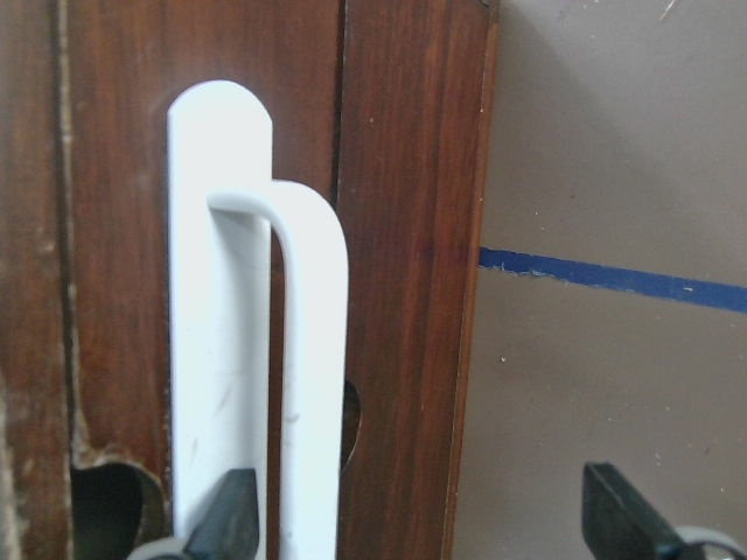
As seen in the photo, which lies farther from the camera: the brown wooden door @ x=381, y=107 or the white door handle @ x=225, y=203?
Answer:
The brown wooden door.
